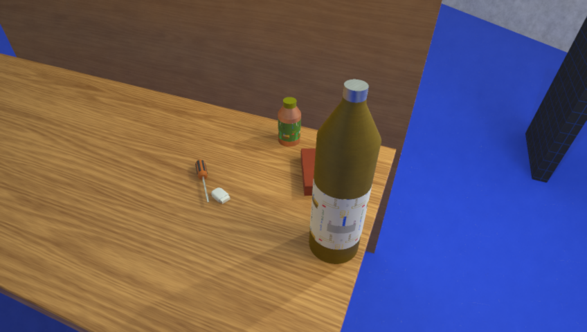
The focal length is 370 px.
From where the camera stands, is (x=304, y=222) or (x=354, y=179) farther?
(x=304, y=222)

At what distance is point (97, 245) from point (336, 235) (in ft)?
1.356

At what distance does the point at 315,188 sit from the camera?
543mm

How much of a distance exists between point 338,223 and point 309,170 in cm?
22.3

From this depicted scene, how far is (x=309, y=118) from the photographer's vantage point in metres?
1.247

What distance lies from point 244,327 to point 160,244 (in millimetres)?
218

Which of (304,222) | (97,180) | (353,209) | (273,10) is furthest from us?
(273,10)

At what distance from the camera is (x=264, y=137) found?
0.888 meters

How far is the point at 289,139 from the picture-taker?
849 millimetres

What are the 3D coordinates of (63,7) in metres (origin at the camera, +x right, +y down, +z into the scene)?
(-0.862, -0.595, 1.368)

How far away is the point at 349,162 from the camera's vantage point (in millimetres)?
472

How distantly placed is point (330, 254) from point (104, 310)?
1.167ft

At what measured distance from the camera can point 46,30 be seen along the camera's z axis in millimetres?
1481

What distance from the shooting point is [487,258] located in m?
1.535

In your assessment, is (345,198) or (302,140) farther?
(302,140)

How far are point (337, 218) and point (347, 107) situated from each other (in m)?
0.176

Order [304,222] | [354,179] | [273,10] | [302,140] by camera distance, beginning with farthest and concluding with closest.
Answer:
1. [273,10]
2. [302,140]
3. [304,222]
4. [354,179]

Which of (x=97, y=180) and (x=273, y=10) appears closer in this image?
(x=97, y=180)

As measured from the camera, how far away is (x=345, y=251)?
0.597 metres

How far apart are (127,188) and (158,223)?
0.129 metres

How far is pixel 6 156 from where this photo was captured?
0.815 m

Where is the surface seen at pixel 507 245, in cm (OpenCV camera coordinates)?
(93.0, 34.5, 159.0)

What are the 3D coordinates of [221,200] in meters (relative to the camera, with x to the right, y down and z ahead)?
(-0.140, 0.067, 0.712)
